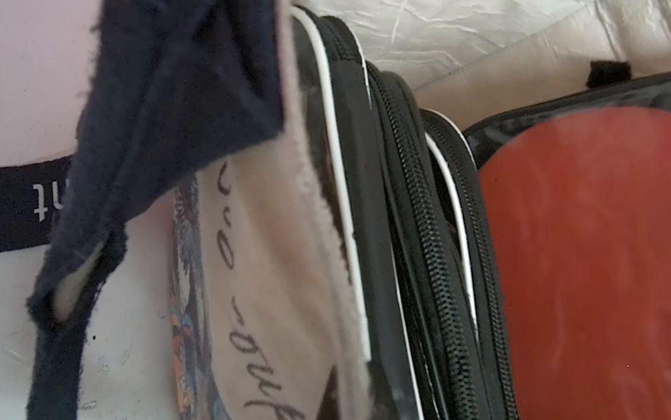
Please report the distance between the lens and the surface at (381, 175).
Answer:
Close to 12.6 centimetres.
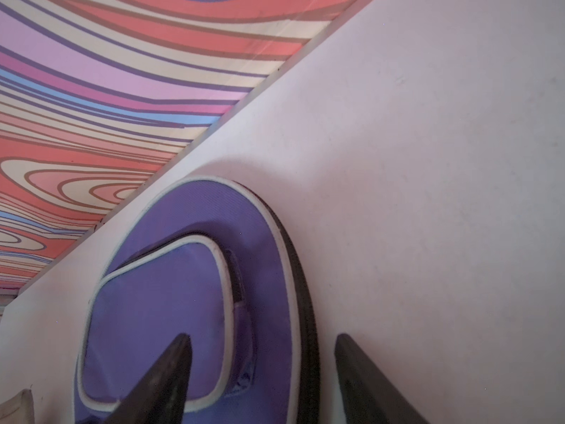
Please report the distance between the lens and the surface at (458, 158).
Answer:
Close to 10.0 centimetres.
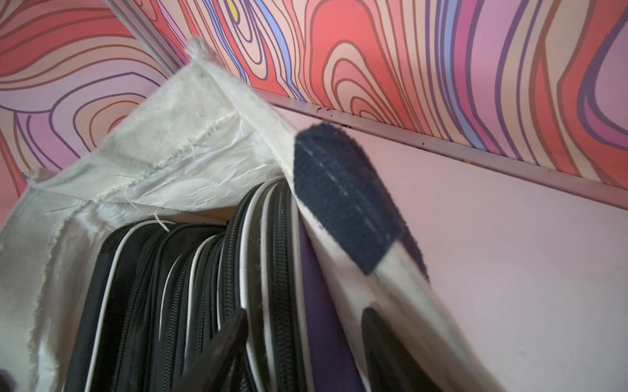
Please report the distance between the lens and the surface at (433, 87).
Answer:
Close to 27.6 centimetres.
